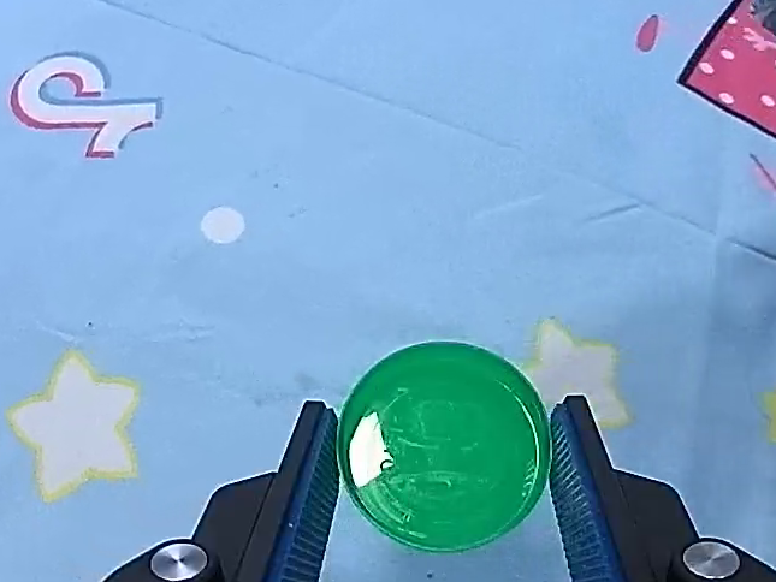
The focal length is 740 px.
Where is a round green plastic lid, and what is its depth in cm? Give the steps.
Location: (442, 435)
Edges: (443, 343), (443, 551)
Span in pixels = 551 - 343 = 208 px
Real span ≈ 3.6 cm
Depth = focal length × real span / span in pixels = 740 × 3.6 / 208 = 12.8 cm
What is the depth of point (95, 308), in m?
0.189
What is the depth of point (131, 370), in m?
0.183
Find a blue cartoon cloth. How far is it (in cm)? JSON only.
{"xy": [274, 126], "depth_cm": 23.9}
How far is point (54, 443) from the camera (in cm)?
16.6
